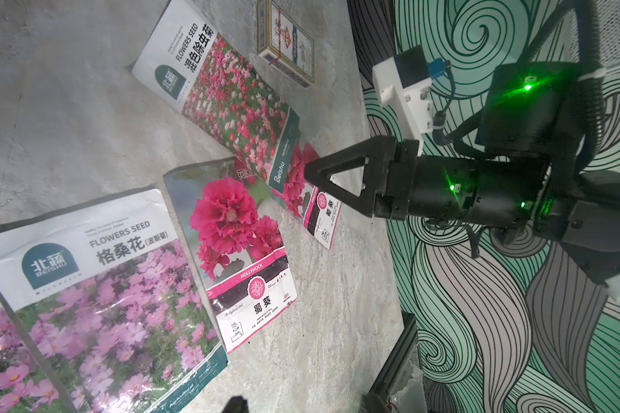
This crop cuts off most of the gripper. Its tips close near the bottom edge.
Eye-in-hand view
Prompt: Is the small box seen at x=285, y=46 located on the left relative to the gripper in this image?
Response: Yep

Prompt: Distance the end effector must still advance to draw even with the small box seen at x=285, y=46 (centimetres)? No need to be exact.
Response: Approx. 34 centimetres

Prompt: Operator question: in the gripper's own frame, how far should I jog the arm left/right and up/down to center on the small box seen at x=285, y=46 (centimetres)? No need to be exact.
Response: 2 centimetres left and 14 centimetres up

